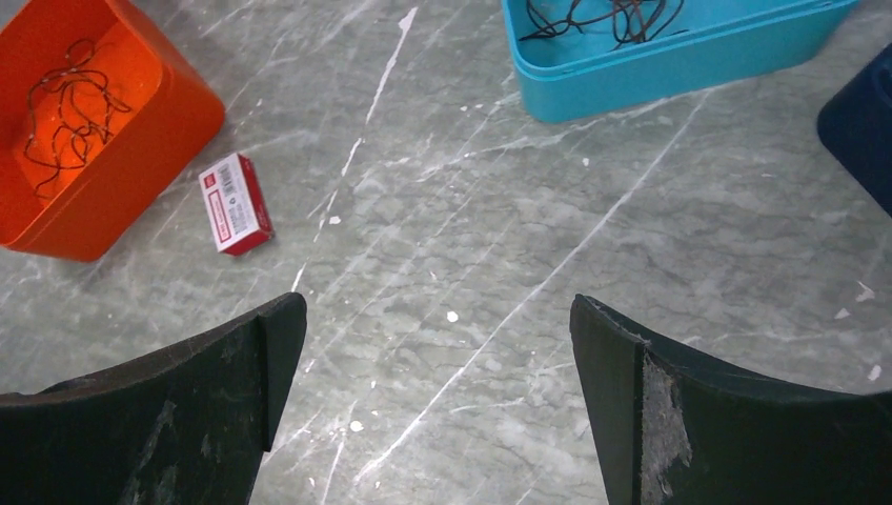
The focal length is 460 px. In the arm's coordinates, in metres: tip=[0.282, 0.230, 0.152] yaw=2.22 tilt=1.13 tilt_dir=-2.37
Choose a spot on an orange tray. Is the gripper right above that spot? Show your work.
Orange tray: at (69, 225)
Spot straight below the gripper: (503, 334)
Gap right in the picture ≈ -0.322 m
Gap up in the picture ≈ 0.084 m
Picture right, in the arm's axes = (cos(yaw), sin(yaw)) = (cos(2.22), sin(2.22)) = (-0.605, 0.797)
Picture up, in the arm's axes = (-sin(yaw), cos(yaw)) = (-0.797, -0.605)
Move = gap right × picture right + gap up × picture up = -0.322 × (-0.605, 0.797) + 0.084 × (-0.797, -0.605) = (0.128, -0.307) m
Goal = tip + move = (0.282, 0.230) + (0.128, -0.307) = (0.410, -0.077) m
Length of the move = √(0.128² + (-0.307)²) = 0.333 m
Lined up (within 0.02 m)? 0.333 ≥ 0.02, so no
